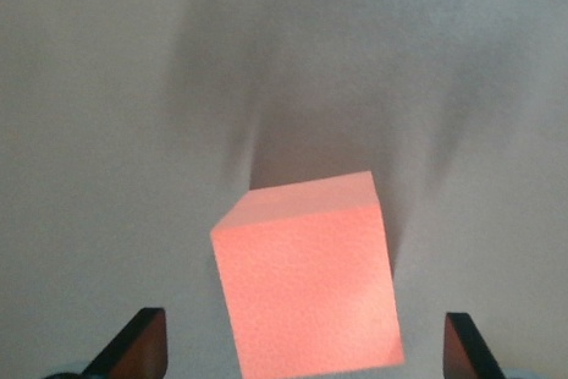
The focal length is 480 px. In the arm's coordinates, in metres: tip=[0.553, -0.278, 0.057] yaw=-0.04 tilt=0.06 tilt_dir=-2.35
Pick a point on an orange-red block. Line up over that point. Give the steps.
Orange-red block: at (309, 280)
Going straight down, the gripper lands at: (307, 330)
Error right in the picture ≈ 0.001 m
Error up in the picture ≈ 0.018 m
Picture right, in the arm's axes = (cos(yaw), sin(yaw)) = (cos(-0.04), sin(-0.04)) = (0.999, -0.040)
Picture up, in the arm's axes = (-sin(yaw), cos(yaw)) = (0.040, 0.999)
Move = error right * picture right + error up * picture up = 0.001 * (0.999, -0.040) + 0.018 * (0.040, 0.999) = (0.002, 0.018) m
Goal = tip + move = (0.553, -0.278) + (0.002, 0.018) = (0.555, -0.260) m
Length of the move = sqrt(0.002^2 + 0.018^2) = 0.018 m
Lined up to begin with (within 0.02 m)? 0.018 < 0.02, so yes
